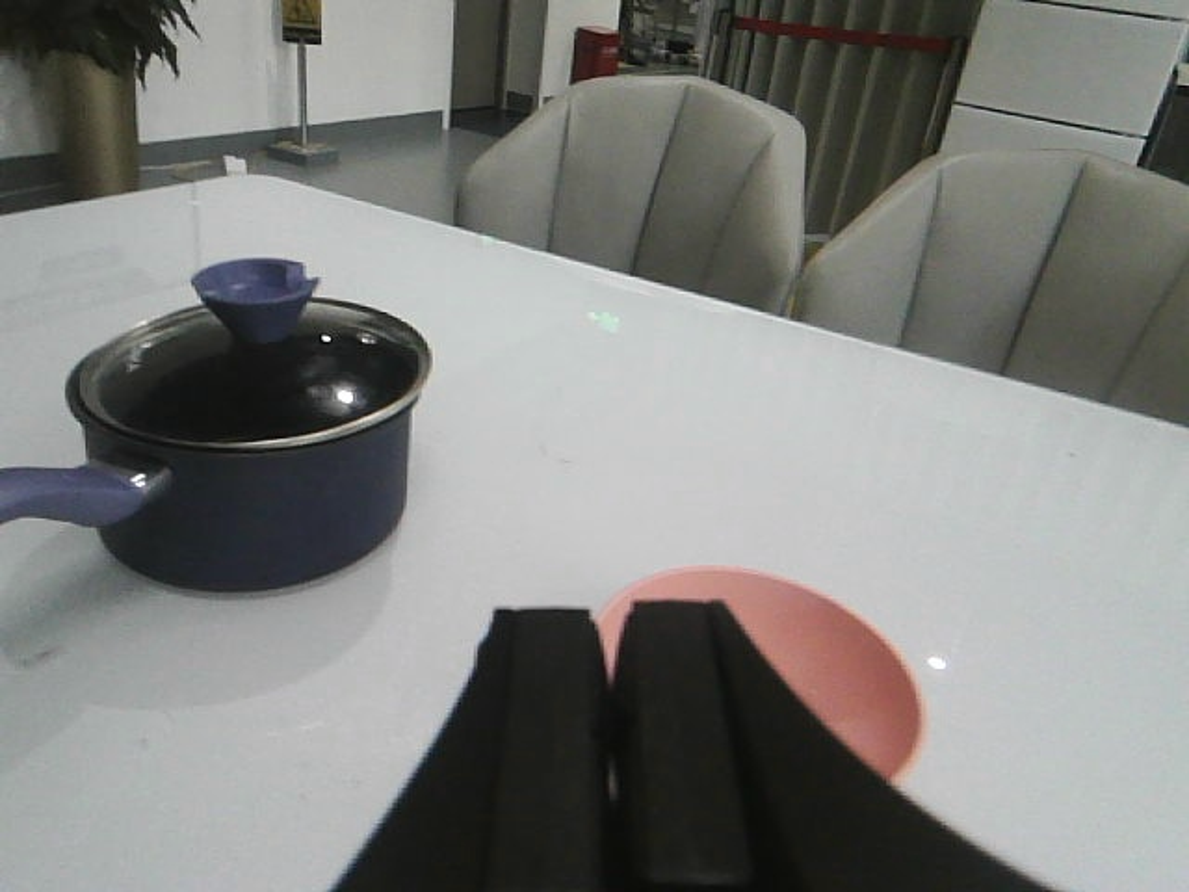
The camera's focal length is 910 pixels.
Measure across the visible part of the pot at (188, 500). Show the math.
Real span: about 17.1 cm
Edges: (167, 583), (287, 261)
Span in the image = sqrt((287 - 167)^2 + (583 - 261)^2) = 344 px
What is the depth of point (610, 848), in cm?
7.8
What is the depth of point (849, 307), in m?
1.090
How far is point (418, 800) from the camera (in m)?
0.075
